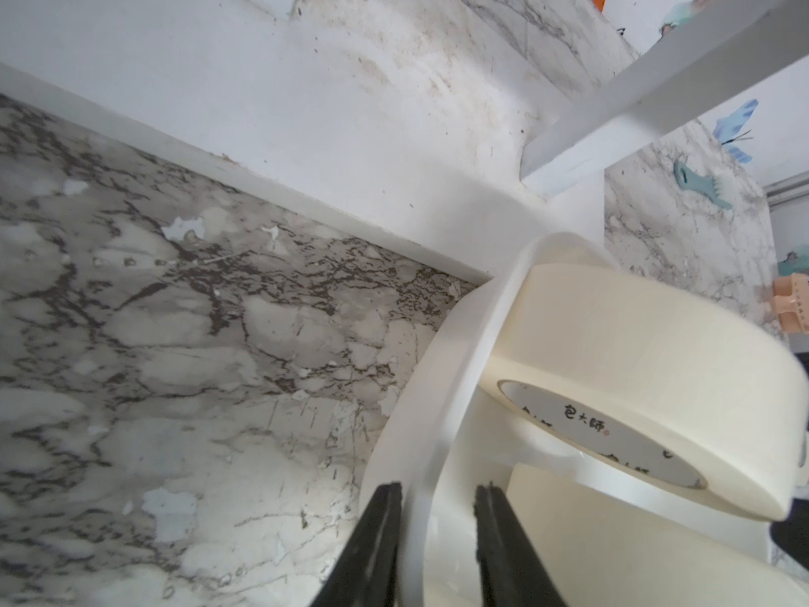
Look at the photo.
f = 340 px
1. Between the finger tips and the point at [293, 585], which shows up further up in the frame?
the finger tips
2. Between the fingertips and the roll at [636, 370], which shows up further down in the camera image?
the fingertips
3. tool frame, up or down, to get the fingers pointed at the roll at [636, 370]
up
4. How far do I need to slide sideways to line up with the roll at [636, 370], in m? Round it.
0.05 to the right
